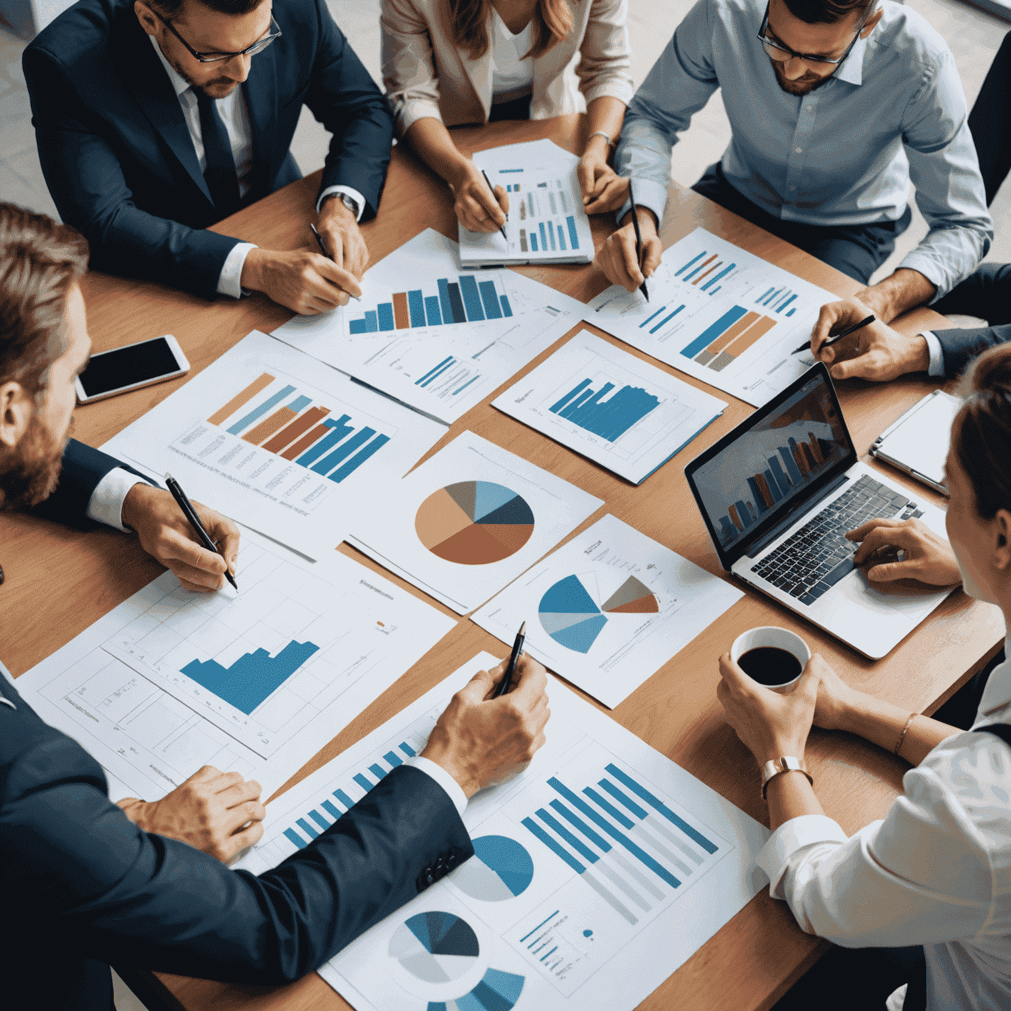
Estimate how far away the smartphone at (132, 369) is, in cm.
186.3
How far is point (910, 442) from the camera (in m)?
1.694
